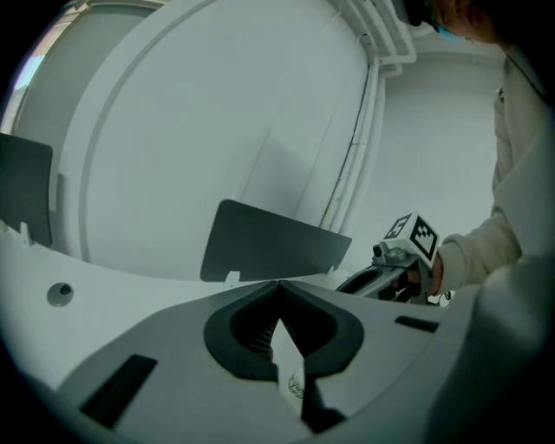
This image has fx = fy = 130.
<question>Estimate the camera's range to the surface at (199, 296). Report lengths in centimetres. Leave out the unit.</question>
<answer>26.9</answer>
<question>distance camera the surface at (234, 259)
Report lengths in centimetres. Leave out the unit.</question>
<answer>34.2</answer>
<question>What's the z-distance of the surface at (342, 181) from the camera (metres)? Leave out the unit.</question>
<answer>0.710</answer>
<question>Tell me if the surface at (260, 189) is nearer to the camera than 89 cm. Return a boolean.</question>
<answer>true</answer>
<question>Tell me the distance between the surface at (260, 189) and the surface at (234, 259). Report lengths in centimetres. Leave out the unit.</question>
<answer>25.1</answer>
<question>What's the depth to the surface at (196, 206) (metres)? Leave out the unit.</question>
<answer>0.343</answer>
